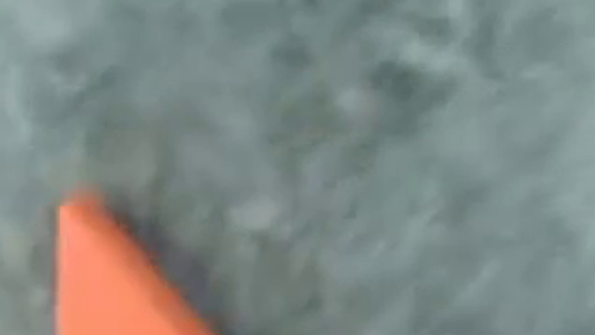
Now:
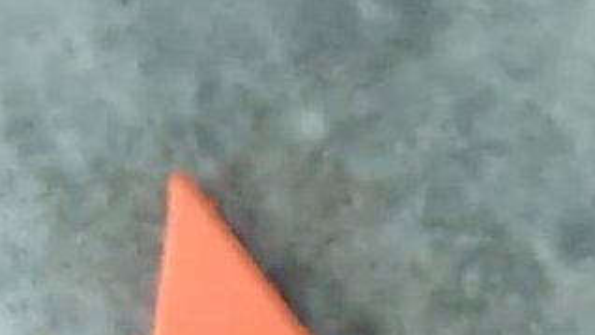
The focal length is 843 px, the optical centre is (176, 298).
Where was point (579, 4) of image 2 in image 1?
[593, 81]
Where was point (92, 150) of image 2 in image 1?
[30, 243]
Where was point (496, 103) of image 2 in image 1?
[493, 194]
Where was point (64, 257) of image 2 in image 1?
out of view
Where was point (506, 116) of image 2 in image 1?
[503, 209]
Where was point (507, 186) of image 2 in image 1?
[503, 286]
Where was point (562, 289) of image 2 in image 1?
out of view
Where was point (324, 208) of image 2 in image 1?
[295, 309]
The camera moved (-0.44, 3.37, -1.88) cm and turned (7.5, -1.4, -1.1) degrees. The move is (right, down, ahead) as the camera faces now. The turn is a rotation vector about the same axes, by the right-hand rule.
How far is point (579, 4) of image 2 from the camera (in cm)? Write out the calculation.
In image 1: (593, 81)
Lens distortion: small
Without the rotation = (593, 81) rotated by (-7.5, 1.4, 1.1) degrees = (612, 202)
Shift in y = 202 − 4 = 198 px
Pixels from centre = 202 − 298 = -96 px
Depth = (focal length × move down − pixels from centre × move ahead) / shift = (843 × 3.37 − (-96) × (-1.88)) / 198 = (2840.91 − 180.48) / 198 = 2660.43 / 198 = 13.4 cm
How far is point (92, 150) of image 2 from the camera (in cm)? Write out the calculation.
In image 1: (30, 243)
Lens distortion: small
Without the rotation = (30, 243) rotated by (-7.5, 1.4, 1.1) degrees = (51, 351)
Shift in y = 351 − 150 = 201 px
Pixels from centre = 351 − 298 = 53 px
Depth = (focal length × move down − pixels from centre × move ahead) / shift = (843 × 3.37 − 53 × (-1.88)) / 201 = (2840.91 − (-99.64)) / 201 = 2940.55 / 201 = 14.6 cm
